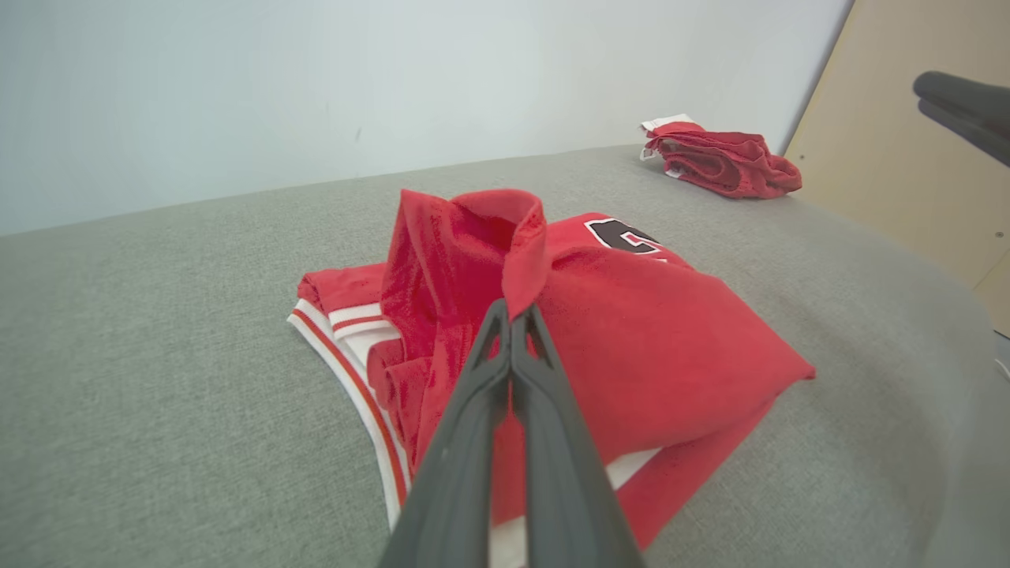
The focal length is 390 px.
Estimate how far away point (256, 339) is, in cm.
19.1
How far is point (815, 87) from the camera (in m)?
1.01
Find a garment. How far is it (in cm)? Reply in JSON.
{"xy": [727, 162], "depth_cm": 40.6}
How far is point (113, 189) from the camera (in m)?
0.42
